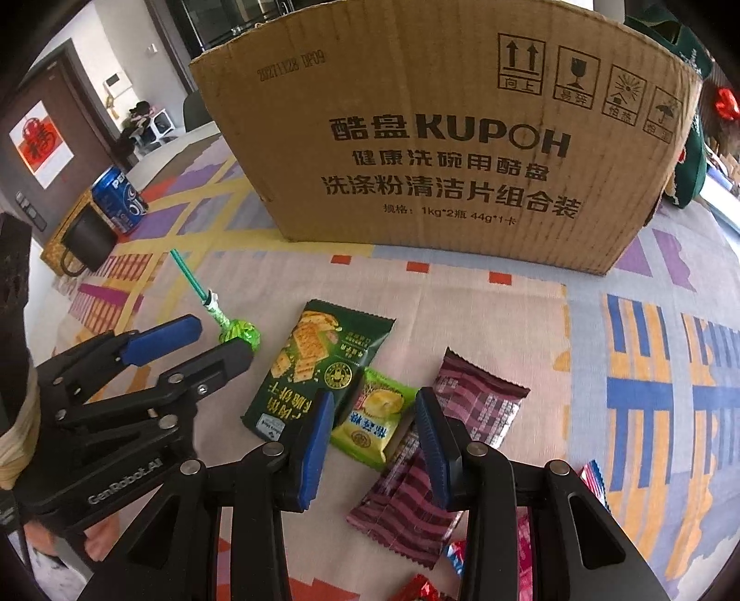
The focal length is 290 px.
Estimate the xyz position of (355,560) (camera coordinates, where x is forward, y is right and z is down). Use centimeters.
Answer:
(9.9, -0.9, 11.5)

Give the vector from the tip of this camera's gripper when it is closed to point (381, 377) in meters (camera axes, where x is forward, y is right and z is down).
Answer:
(0.005, 0.002, -0.008)

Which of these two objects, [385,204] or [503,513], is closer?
[503,513]

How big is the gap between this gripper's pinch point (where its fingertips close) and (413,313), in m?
0.052

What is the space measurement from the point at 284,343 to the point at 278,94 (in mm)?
134

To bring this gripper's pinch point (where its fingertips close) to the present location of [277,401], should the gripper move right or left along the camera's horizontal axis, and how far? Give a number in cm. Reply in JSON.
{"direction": "left", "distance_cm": 5.0}

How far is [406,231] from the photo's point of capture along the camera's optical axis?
0.164 metres

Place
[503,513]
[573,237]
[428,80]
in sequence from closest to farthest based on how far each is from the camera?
[503,513], [428,80], [573,237]

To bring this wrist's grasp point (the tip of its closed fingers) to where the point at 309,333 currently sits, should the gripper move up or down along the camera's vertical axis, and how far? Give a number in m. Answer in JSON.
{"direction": "up", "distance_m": 0.029}

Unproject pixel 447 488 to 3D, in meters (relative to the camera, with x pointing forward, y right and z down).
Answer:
(0.064, 0.019, 0.045)

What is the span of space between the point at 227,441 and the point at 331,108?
179 mm

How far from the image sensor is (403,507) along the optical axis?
0.104m

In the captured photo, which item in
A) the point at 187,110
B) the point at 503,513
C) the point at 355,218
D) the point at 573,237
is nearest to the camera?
the point at 503,513

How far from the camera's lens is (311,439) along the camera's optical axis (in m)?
0.085

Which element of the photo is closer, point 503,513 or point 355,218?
point 503,513

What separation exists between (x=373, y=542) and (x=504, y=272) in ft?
0.537

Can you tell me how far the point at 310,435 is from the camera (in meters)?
0.087

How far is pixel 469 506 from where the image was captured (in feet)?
0.201

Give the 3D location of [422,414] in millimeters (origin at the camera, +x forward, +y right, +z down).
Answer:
(96, 17, 34)

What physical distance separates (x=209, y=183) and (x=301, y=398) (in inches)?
13.14

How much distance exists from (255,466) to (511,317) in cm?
14.0

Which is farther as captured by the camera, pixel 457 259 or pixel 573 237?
pixel 457 259

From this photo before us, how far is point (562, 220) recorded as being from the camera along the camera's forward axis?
11.7 centimetres

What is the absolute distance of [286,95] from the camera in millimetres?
91

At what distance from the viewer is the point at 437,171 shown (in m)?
0.117

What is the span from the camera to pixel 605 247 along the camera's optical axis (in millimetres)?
119

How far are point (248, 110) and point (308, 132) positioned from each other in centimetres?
3.4
